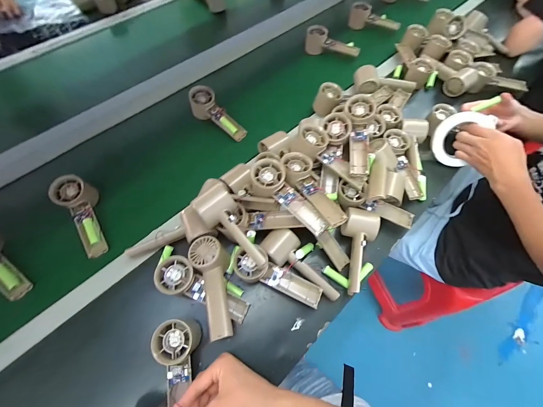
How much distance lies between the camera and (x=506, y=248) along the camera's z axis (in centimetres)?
57.0

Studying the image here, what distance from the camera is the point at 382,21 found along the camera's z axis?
31.54 inches

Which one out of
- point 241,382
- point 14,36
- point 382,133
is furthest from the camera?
point 14,36

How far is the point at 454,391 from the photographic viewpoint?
39.75 inches

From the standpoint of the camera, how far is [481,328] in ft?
3.663

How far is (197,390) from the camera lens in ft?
1.079

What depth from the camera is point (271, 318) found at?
0.429 metres

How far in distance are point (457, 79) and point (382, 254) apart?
528mm

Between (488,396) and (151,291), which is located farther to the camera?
(488,396)

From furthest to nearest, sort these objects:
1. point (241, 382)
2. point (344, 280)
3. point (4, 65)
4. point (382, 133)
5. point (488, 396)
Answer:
point (488, 396)
point (4, 65)
point (382, 133)
point (344, 280)
point (241, 382)

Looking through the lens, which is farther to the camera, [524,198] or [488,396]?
[488,396]

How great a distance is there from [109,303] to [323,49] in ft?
2.719

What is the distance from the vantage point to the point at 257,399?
311 mm

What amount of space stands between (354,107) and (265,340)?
0.461m

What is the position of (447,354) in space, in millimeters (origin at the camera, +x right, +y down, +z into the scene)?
(757, 648, 1062)

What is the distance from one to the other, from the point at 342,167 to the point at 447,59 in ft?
1.732

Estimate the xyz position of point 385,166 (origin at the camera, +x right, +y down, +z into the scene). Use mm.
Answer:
(225, -74, 488)

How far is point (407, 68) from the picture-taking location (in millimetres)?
686

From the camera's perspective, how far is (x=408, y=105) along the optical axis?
71.7 centimetres

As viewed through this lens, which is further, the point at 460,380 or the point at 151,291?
the point at 460,380

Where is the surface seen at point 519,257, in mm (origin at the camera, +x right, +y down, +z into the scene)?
(553, 120, 551)

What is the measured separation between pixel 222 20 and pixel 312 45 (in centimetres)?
38.6

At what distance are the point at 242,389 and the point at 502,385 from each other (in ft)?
4.411
